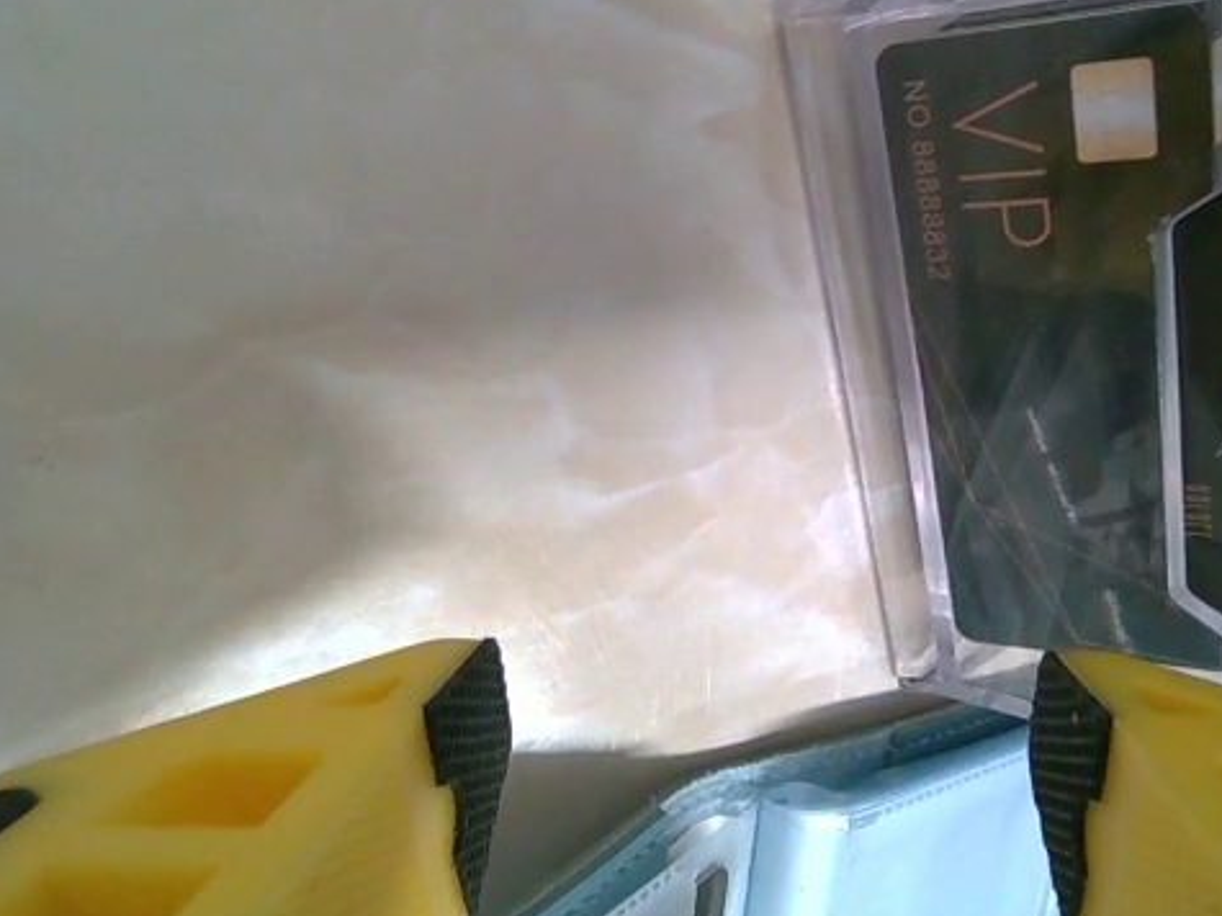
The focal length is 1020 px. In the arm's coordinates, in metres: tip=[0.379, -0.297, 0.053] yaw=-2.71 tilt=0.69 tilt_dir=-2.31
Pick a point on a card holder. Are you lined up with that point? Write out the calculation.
Card holder: at (821, 868)
Going straight down, the gripper lands at: (591, 562)
Error right in the picture ≈ 0.030 m
Error up in the picture ≈ -0.052 m
Picture right, in the arm's axes = (cos(yaw), sin(yaw)) = (cos(-2.71), sin(-2.71)) = (-0.908, -0.418)
Picture up, in the arm's axes = (-sin(yaw), cos(yaw)) = (0.418, -0.908)
Move = error right * picture right + error up * picture up = 0.030 * (-0.908, -0.418) + (-0.052) * (0.418, -0.908) = (-0.049, 0.035) m
New position = tip + move = (0.379, -0.297) + (-0.049, 0.035) = (0.330, -0.262) m
Distance to move = sqrt((-0.049)^2 + 0.035^2) = 0.060 m
Lined up (within 0.02 m)? 0.060 >= 0.02, so no
